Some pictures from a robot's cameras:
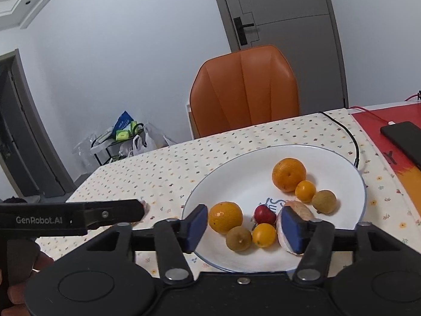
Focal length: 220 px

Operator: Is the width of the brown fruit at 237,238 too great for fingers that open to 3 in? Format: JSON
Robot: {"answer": false}
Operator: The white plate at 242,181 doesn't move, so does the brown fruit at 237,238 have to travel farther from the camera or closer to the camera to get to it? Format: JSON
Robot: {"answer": "farther"}
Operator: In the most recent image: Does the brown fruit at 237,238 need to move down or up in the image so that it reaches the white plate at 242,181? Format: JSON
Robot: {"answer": "up"}
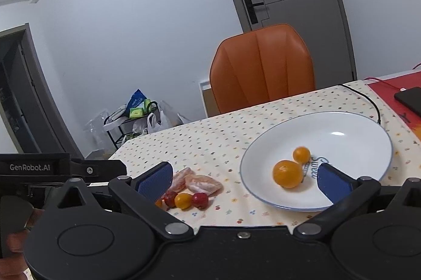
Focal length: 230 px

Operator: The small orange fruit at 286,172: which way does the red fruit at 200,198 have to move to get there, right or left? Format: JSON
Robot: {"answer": "right"}
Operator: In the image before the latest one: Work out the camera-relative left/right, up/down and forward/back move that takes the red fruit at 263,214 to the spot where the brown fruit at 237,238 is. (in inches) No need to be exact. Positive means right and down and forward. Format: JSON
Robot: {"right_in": -1, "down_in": 1, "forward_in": -1}
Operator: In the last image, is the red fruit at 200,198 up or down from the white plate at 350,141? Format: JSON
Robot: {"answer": "down"}
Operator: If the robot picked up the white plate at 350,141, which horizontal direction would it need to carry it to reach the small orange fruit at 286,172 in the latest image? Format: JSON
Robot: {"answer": "left"}
